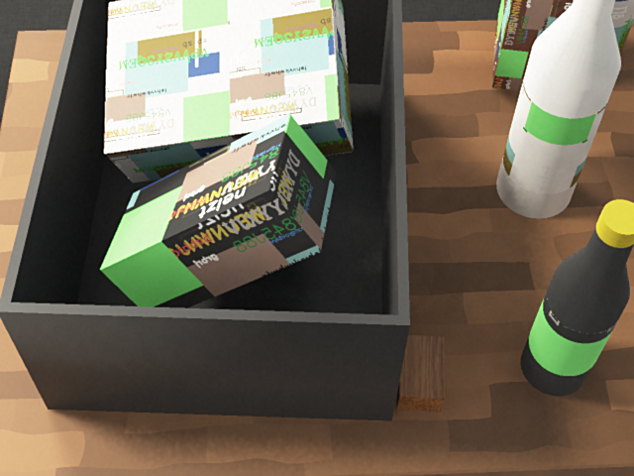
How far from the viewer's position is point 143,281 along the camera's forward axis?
2.572ft

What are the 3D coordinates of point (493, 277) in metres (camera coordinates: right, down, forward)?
(0.169, 0.037, 0.931)

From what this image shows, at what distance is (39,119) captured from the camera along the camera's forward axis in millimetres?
1034

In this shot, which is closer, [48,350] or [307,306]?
[48,350]

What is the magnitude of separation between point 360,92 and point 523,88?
0.23 meters

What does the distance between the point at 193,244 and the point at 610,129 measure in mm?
512

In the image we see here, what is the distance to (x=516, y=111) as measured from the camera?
899mm

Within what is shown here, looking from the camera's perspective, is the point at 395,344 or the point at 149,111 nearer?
the point at 395,344

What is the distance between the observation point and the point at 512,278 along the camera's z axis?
0.93 meters

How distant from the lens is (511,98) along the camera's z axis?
1.06m

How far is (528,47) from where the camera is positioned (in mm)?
1011

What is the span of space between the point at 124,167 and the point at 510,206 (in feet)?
1.25

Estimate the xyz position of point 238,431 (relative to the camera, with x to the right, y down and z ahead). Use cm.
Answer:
(-6.8, 16.7, 83.9)

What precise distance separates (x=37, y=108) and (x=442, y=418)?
540 millimetres

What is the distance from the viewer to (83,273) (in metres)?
0.92

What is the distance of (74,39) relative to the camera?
868mm

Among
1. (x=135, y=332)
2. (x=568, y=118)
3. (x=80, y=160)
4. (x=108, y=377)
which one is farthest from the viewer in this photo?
(x=80, y=160)
